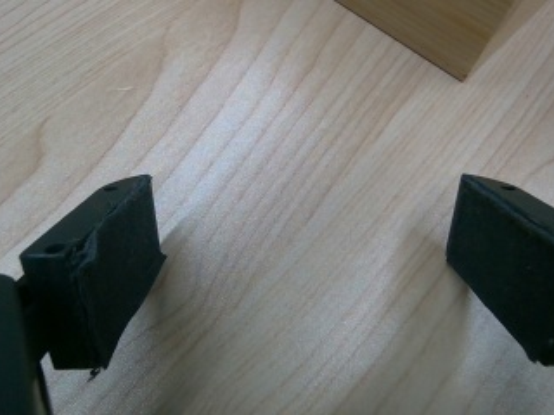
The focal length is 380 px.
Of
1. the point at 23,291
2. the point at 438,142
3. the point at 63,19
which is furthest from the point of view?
the point at 63,19

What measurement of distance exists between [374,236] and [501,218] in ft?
0.12

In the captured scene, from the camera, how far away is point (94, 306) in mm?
63

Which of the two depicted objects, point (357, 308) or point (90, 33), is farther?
point (90, 33)

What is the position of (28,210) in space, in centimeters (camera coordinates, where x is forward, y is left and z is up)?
(10.6, 7.1, -0.1)

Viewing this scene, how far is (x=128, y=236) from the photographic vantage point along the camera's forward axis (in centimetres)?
7.7

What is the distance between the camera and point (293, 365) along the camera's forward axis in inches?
3.52

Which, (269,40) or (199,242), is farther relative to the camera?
(269,40)

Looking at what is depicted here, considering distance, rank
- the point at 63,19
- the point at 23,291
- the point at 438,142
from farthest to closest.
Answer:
the point at 63,19 → the point at 438,142 → the point at 23,291

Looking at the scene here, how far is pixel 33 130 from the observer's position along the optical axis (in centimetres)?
11.7

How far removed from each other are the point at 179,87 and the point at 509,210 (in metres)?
0.10

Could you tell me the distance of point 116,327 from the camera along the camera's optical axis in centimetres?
6.8

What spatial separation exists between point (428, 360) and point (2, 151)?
134 millimetres

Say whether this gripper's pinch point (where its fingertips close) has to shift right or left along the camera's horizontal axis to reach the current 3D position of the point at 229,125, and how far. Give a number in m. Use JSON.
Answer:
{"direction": "left", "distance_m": 0.025}

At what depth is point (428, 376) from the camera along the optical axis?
8.8 cm

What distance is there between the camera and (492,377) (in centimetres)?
8.8

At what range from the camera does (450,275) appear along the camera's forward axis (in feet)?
0.32

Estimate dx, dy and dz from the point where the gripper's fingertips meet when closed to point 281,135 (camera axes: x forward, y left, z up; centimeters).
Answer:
(0.5, 0.9, 2.4)

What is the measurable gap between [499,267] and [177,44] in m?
0.12

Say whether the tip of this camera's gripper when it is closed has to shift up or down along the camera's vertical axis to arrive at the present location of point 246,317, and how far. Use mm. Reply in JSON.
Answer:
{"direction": "down", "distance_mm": 25}

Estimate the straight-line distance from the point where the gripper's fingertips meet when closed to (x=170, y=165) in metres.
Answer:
0.04

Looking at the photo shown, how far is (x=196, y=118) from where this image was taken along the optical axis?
11.9cm

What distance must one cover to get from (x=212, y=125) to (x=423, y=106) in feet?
0.22

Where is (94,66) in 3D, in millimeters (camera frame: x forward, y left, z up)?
(128, 63, 48)

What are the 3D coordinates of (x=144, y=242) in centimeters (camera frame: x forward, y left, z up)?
(8.4, 3.0, -0.8)

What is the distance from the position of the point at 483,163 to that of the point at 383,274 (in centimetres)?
4.8

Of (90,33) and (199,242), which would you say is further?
(90,33)
